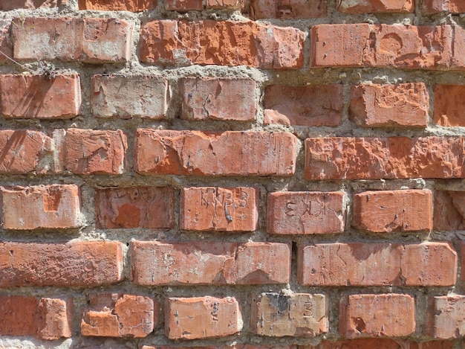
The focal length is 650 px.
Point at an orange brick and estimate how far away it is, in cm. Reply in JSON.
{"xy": [215, 152], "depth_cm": 102.3}
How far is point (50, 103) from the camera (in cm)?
102.1
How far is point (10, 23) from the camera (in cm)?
102.6
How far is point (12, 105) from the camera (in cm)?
102.2
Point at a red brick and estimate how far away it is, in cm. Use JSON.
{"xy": [222, 44], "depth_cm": 103.3}
